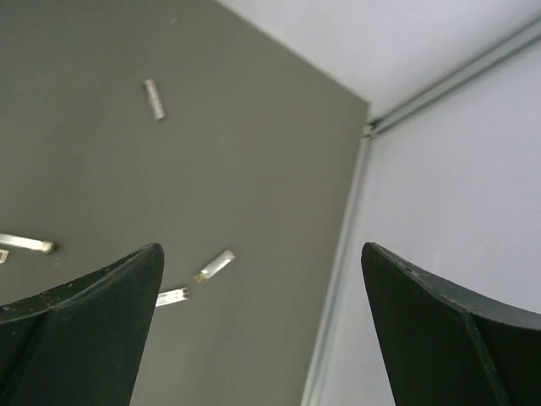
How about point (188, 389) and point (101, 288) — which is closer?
point (101, 288)

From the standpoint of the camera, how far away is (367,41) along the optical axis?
52.5 centimetres

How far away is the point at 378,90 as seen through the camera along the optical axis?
0.609 m

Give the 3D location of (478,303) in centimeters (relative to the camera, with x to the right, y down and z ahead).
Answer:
(5.7, 2.7, 8.9)

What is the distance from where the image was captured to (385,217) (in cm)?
55.5

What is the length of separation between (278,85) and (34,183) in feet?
1.221

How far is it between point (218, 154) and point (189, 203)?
0.275 feet

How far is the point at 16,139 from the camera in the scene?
36.6 cm

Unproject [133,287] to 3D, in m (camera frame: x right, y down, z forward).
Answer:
(-0.048, 0.028, 0.114)

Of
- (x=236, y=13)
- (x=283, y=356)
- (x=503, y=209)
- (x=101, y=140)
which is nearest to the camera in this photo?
(x=503, y=209)

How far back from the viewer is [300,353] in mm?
454

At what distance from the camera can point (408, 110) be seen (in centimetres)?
60.1

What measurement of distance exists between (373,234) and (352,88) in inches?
10.93

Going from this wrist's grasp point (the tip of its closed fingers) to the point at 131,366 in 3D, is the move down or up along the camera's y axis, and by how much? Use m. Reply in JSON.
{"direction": "down", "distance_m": 0.036}

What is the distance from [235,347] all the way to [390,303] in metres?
0.348

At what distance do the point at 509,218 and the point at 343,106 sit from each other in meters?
0.334

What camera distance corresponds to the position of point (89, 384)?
0.088 metres

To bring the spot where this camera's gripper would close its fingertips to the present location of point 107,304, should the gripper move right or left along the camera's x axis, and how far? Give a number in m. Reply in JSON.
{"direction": "left", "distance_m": 0.044}

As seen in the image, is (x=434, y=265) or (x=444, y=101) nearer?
(x=434, y=265)

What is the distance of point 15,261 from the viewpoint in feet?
1.116

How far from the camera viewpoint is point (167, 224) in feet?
1.361

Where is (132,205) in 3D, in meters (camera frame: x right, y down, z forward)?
(-0.168, -0.001, 0.402)

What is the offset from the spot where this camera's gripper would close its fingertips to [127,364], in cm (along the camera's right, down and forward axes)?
(-4.5, 3.3, -3.8)

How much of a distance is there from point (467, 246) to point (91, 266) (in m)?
0.437

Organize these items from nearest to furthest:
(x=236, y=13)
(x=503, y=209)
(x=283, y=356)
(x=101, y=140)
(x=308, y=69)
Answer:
(x=503, y=209) < (x=101, y=140) < (x=283, y=356) < (x=236, y=13) < (x=308, y=69)

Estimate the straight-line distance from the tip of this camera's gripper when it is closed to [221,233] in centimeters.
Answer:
30.1

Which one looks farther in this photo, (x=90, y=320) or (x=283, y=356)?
(x=283, y=356)
